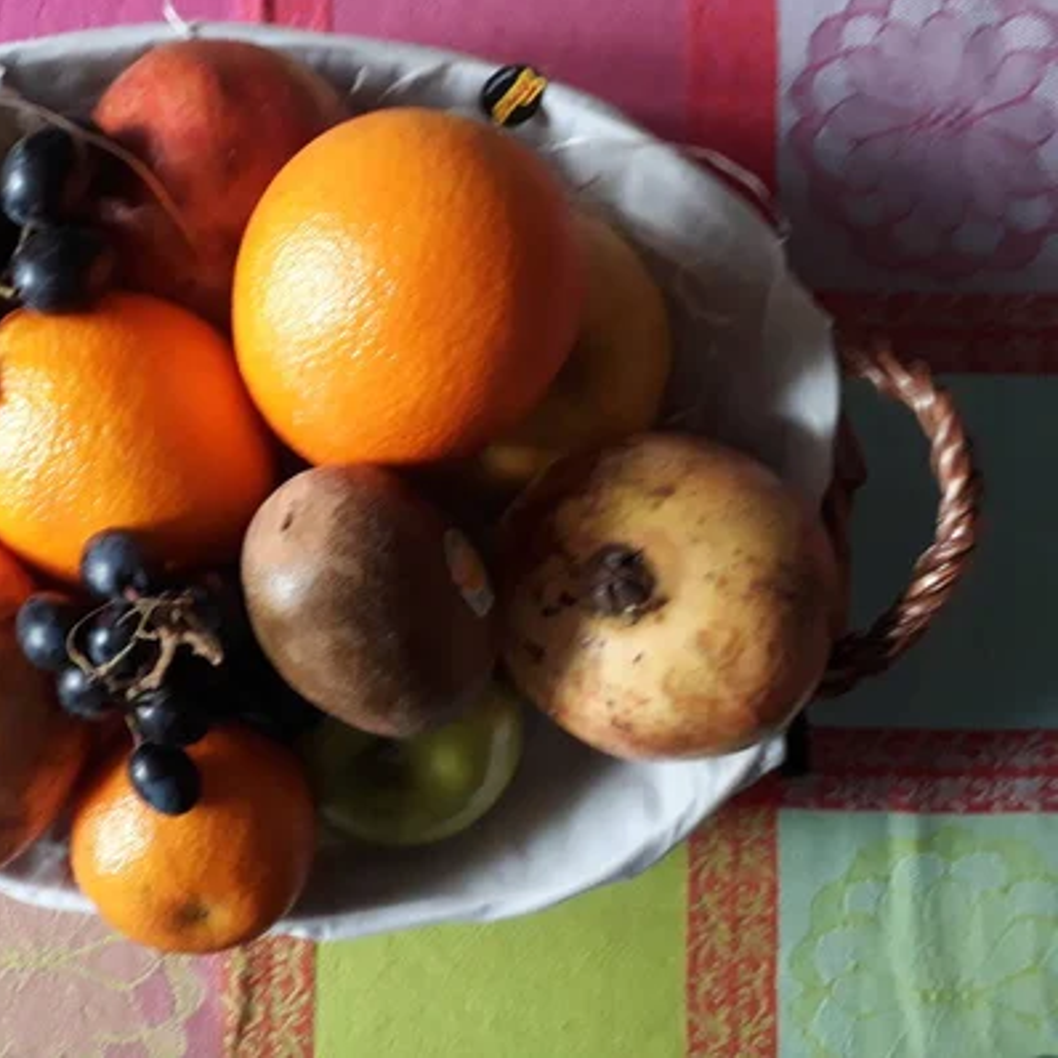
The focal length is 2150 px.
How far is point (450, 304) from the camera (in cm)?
50.2
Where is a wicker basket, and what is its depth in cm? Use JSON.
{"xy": [386, 889], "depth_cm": 59.3}
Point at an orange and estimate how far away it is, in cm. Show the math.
Position in the image: (405, 291)
Edge pixels: (291, 445), (514, 142)
Apparent size = √((514 - 291)² + (445 - 142)²) = 376 px
True size ≈ 8.9 cm
Distance from the camera = focal length × true size / apparent size = 2150 × 8.9 / 376 = 50.9 cm
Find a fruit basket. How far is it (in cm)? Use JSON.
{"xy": [716, 368], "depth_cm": 59.5}
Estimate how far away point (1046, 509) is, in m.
0.65
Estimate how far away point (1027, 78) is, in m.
0.66
